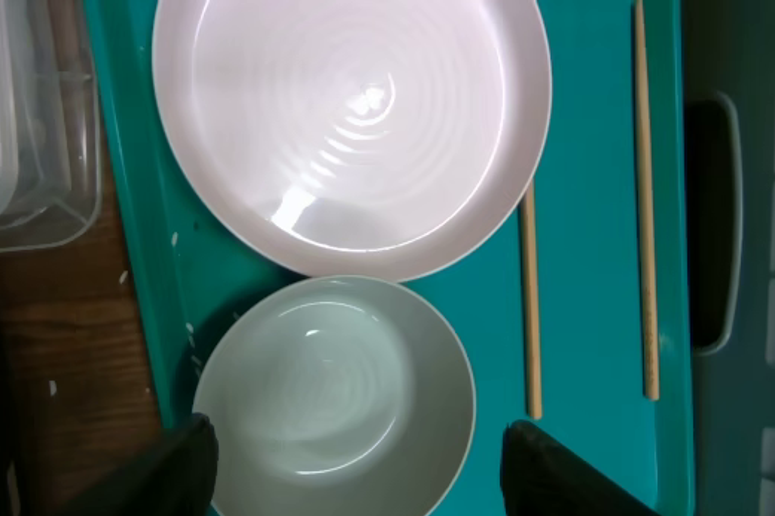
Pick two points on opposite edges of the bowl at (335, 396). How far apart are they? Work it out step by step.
Actual span ≈ 11.9 cm
Opposite edges: (194, 405), (475, 405)
Span in the image = 475 − 194 = 281 px
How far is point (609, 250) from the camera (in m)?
0.289
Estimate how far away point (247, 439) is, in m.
0.230
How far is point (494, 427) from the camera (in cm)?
27.8
